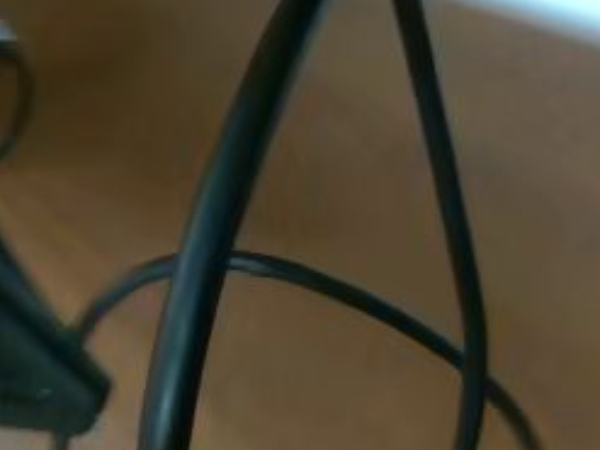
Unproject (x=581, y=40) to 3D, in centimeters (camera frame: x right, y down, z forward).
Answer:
(22.1, -14.8, 67.6)

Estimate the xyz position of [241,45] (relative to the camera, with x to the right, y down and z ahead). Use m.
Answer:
(-0.060, -0.179, 0.788)

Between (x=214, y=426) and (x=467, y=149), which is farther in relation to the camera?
(x=467, y=149)

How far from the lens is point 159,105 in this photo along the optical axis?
74.0cm

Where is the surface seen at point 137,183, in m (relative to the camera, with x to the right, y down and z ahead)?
(-0.142, -0.036, 0.672)

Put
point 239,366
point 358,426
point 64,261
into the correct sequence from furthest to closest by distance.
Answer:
point 64,261 > point 239,366 > point 358,426

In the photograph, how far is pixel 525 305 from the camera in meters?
0.546

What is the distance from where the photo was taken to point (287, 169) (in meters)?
0.660

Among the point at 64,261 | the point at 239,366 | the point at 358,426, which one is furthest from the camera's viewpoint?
the point at 64,261

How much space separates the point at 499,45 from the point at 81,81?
15.72 inches

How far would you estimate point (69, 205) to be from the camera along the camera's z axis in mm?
663

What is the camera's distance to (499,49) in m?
0.729

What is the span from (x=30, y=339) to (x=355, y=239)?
1.301ft

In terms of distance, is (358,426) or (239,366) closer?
(358,426)

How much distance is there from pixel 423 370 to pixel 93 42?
52.2 cm

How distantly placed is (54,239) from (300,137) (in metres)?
0.226

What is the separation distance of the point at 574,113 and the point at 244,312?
1.016ft

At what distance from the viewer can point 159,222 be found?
637mm

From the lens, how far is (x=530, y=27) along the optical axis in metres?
0.703

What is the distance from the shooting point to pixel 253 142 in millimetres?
101

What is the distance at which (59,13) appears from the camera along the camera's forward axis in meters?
0.884

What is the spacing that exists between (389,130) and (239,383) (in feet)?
0.863
